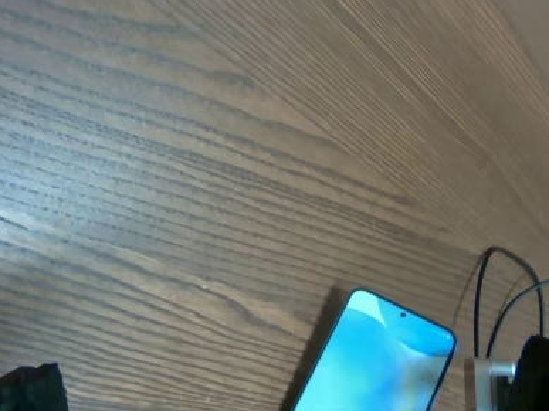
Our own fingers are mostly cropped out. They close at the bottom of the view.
Do we move right or left to line up with the phone located at (379, 370)?
Answer:
Right
Suppose you drive the end effector forward by 10 cm. Would you still come up short of the phone located at (379, 370)?
Answer:
Yep
